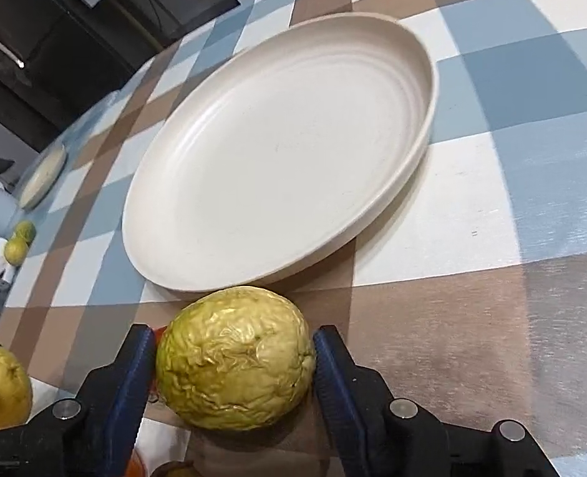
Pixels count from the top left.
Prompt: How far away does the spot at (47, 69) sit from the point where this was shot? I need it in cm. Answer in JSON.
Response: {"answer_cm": 181.4}

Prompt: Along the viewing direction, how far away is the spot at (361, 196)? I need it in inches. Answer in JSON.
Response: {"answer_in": 6.5}

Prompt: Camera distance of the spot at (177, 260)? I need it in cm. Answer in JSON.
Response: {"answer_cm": 19.9}

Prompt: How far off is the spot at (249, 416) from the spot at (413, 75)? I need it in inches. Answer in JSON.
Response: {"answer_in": 6.7}

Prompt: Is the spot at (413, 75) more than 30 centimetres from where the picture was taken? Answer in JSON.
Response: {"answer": false}

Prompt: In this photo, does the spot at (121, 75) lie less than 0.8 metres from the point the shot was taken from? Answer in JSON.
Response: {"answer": false}

